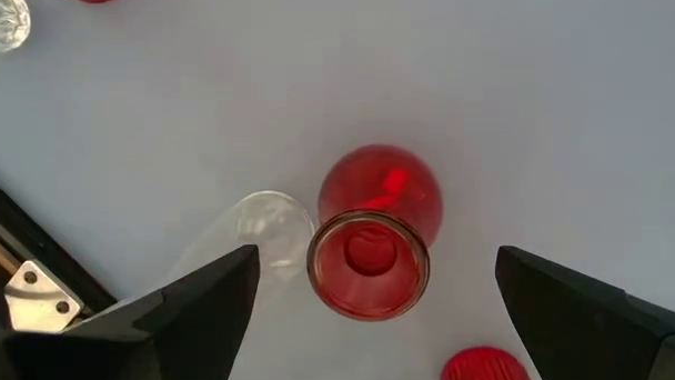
**Question:** please estimate depth for the point at 40,257
Measure in metres. Number only.
**Answer:** 0.255

**Question:** Does the camera see the point at 228,321 at a greater distance than the point at 141,269?
**Answer:** No.

**Question:** From where this photo was taken, how far away is the point at 556,269, in metres? Number only.
**Answer:** 0.087

**Question:** Estimate the distance from the camera to the point at 524,358. Measure in metres. Number only.
**Answer:** 0.232

